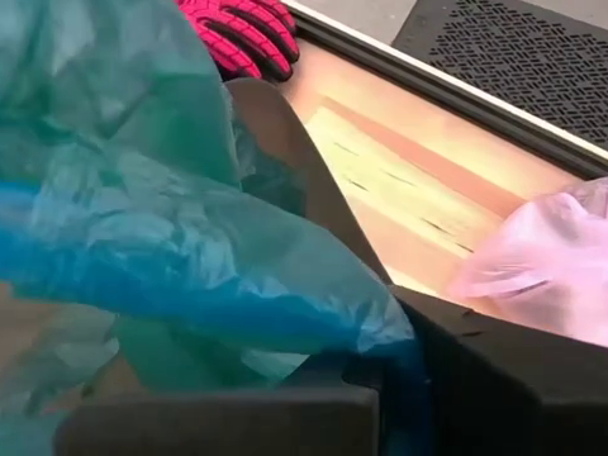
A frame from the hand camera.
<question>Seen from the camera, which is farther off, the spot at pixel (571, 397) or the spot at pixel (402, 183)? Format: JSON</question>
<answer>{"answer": "spot at pixel (402, 183)"}</answer>
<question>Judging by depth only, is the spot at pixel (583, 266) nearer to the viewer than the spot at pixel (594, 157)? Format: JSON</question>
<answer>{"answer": true}</answer>
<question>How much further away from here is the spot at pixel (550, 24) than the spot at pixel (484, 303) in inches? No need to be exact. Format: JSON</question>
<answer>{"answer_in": 12}</answer>
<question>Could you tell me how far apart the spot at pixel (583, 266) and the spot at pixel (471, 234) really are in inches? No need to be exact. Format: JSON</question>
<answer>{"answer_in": 5}</answer>
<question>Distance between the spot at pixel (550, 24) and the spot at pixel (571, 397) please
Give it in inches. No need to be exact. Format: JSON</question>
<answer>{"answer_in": 33}</answer>
